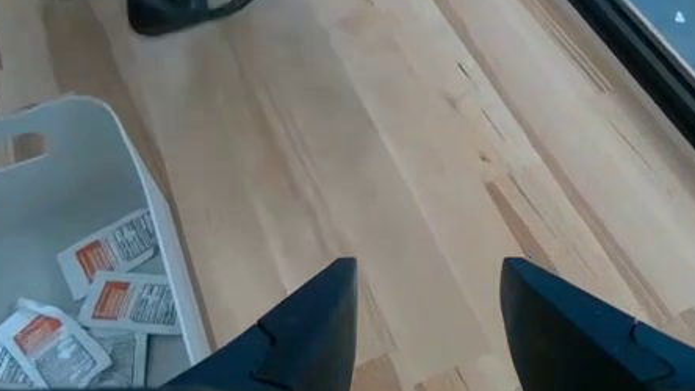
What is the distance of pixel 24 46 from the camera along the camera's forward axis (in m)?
0.39

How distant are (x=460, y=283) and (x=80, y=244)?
221mm

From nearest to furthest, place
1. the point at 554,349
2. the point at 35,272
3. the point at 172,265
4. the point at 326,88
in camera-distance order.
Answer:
1. the point at 554,349
2. the point at 172,265
3. the point at 35,272
4. the point at 326,88

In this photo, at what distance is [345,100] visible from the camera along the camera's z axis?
347 mm

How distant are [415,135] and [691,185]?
177 mm

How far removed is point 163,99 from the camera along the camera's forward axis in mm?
357

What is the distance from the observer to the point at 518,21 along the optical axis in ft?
1.21

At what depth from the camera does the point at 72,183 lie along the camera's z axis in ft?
0.98

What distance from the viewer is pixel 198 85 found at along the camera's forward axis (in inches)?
14.20

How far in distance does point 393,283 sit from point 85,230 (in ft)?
0.60

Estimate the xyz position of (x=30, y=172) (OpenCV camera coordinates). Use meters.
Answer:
(-0.169, -0.012, 0.284)

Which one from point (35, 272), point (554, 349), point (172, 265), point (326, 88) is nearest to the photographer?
point (554, 349)

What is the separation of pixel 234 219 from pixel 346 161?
3.07 inches

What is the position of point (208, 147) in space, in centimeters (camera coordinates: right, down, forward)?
(-8.9, -3.1, 33.7)

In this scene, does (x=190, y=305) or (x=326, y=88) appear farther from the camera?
(x=326, y=88)

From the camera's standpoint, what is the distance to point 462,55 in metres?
0.36

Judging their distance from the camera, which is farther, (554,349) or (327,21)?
(327,21)

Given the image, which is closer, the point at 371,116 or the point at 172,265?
the point at 172,265

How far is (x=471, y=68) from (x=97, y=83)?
0.863 ft

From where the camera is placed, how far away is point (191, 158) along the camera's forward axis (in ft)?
1.10

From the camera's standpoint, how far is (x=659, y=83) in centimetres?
32.3

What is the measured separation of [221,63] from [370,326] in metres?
0.21

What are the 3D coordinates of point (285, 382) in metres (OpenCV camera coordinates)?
(-0.007, 0.022, 0.059)
